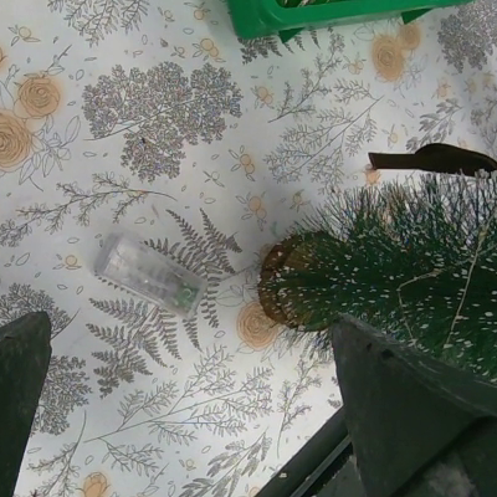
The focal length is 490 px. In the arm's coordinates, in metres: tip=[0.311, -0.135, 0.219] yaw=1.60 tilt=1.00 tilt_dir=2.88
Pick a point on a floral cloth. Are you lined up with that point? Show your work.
Floral cloth: pixel (0, 112)
Spot straight below the gripper: (71, 309)
Gap right in the image ~ -0.051 m
Gap up in the image ~ 0.131 m
Image right, in the arm's axes = (cos(yaw), sin(yaw)) = (cos(1.60), sin(1.60)) = (-0.029, 1.000)
Image up, in the arm's axes = (-sin(yaw), cos(yaw)) = (-1.000, -0.029)
Move = gap right * image right + gap up * image up = -0.051 * (-0.029, 1.000) + 0.131 * (-1.000, -0.029) = (-0.130, -0.055) m
New position = tip + move = (0.311, -0.135) + (-0.130, -0.055) = (0.181, -0.190) m
Length of the move = sqrt((-0.130)**2 + (-0.055)**2) = 0.141 m
Lined up (within 0.02 m)? 0.141 >= 0.02, so no
